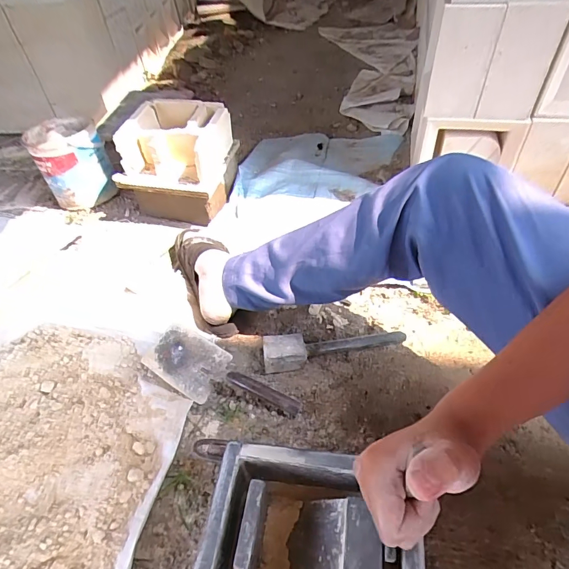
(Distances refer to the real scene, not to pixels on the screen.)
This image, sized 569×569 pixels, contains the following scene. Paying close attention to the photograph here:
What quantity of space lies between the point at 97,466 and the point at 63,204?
0.731 meters

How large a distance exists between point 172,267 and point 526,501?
756 millimetres

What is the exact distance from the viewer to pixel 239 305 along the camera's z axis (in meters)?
0.733

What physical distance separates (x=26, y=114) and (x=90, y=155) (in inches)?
22.81

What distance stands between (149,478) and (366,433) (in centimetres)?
33.9

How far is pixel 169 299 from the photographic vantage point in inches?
33.21

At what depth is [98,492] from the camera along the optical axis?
582 millimetres

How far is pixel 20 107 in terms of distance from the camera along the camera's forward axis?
1.324 metres

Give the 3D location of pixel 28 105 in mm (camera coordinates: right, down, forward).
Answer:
(-845, -594, 1314)

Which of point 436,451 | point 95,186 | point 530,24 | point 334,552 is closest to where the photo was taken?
point 436,451

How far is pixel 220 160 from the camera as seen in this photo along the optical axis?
3.130 ft

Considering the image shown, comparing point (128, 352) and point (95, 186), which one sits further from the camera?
point (95, 186)

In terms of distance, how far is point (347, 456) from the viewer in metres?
0.491

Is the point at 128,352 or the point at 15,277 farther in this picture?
the point at 15,277

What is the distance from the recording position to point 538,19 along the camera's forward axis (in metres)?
0.704

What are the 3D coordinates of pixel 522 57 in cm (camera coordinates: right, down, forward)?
(45.2, -43.0, 75.3)

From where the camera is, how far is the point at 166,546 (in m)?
0.549

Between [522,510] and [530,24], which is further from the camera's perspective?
[530,24]

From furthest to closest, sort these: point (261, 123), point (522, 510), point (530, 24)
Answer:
1. point (261, 123)
2. point (530, 24)
3. point (522, 510)

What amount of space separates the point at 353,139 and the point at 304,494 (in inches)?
38.86

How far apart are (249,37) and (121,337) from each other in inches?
59.84

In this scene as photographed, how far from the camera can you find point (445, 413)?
32.6 centimetres

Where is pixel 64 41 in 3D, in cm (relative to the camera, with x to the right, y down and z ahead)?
(-62.4, -68.9, 112.8)
